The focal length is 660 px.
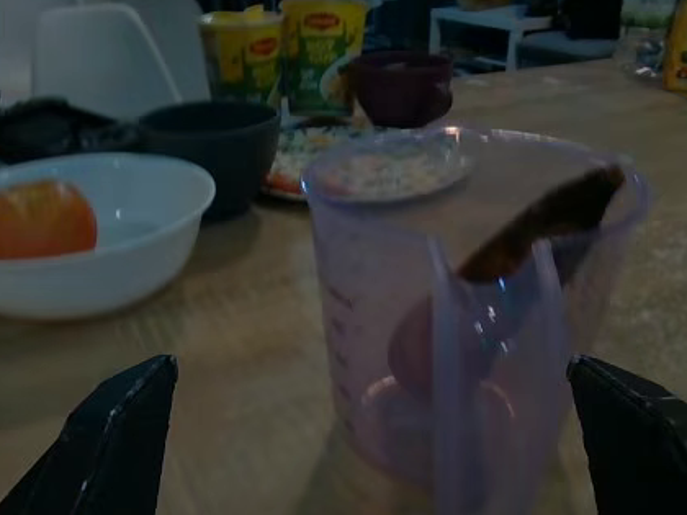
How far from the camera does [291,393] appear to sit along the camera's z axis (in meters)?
0.271

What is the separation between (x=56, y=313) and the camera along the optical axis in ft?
0.958

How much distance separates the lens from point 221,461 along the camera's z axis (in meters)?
0.235

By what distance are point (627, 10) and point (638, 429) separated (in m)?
0.906

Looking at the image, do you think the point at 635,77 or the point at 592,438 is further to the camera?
the point at 635,77

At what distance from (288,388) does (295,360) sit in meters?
0.020

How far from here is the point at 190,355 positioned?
0.979 feet

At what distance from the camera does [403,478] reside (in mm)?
220

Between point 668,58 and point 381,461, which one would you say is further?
point 668,58

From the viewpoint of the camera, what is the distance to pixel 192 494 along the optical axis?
220mm

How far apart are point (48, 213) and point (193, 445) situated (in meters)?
0.137

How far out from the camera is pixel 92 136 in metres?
0.479

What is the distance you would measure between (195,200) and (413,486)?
0.654 feet

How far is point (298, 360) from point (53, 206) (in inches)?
5.38

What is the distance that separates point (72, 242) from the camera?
1.017ft

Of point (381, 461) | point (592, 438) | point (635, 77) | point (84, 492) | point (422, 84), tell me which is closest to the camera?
point (84, 492)

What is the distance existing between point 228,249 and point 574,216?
0.270 meters

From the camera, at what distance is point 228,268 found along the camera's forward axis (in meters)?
0.374

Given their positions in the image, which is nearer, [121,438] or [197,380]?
[121,438]

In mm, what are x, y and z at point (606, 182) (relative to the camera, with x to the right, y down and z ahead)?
(59, -17, 150)

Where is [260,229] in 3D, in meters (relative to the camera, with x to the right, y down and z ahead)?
(-0.053, -0.018, 0.421)

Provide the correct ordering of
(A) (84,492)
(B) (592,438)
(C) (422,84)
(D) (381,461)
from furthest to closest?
(C) (422,84)
(D) (381,461)
(B) (592,438)
(A) (84,492)

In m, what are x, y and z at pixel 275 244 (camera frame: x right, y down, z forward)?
(-0.041, -0.008, 0.402)
